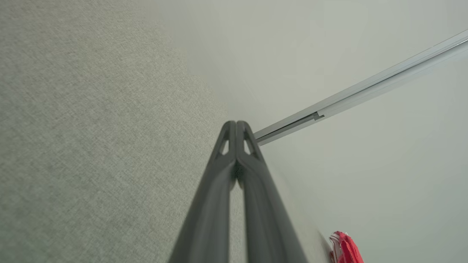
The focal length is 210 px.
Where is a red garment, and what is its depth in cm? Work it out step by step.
Pixel: (349, 261)
Edge pixels: (339, 257), (358, 249)
Span in pixels = sqrt((358 - 339)^2 + (257 - 249)^2) = 21 px
Physical span: about 5.2 cm
Distance = focal length * physical span / span in pixels = 210 * 5.2 / 21 = 52.0 cm
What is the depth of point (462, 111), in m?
0.642
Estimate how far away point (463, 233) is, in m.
0.824
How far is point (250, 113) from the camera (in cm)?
77.3
